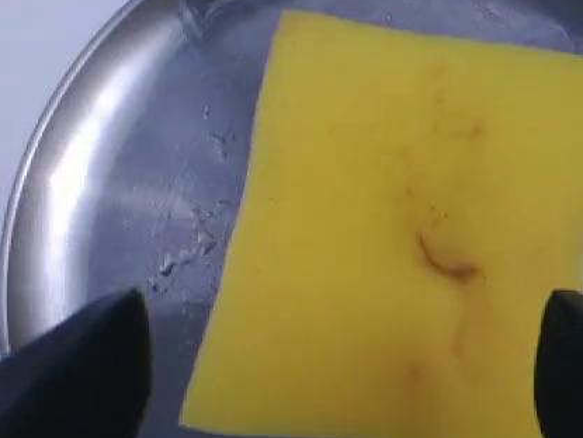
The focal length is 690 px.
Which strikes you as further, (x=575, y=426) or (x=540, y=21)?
(x=540, y=21)

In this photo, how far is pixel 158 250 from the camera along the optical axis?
0.859ft

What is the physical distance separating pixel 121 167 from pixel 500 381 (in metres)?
0.16

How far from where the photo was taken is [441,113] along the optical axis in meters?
0.18

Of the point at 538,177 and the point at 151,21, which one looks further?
the point at 151,21

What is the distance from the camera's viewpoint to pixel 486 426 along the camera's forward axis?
16.9cm

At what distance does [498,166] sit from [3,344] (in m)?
0.18

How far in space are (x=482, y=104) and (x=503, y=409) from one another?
7.8cm

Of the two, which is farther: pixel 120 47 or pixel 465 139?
pixel 120 47

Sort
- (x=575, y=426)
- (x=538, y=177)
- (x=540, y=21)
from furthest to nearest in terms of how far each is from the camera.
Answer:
(x=540, y=21) → (x=538, y=177) → (x=575, y=426)

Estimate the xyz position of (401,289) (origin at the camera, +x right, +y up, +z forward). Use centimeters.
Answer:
(2.8, -1.8, 17.9)

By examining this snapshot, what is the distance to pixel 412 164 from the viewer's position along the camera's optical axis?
0.18 meters

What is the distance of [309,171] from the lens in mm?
191

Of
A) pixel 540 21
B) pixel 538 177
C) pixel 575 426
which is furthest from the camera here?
pixel 540 21

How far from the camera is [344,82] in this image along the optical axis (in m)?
0.19

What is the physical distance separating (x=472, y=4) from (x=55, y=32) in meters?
0.17

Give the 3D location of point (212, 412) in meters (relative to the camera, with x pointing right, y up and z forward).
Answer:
(-0.020, -0.049, 0.183)

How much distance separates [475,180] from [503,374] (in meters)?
0.05

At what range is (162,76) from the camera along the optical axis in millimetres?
273

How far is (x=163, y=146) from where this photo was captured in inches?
10.57

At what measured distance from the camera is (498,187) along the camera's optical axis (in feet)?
0.58

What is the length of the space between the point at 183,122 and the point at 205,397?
0.12 m

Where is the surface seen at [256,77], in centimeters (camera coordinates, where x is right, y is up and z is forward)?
(-1.4, 5.4, 26.5)
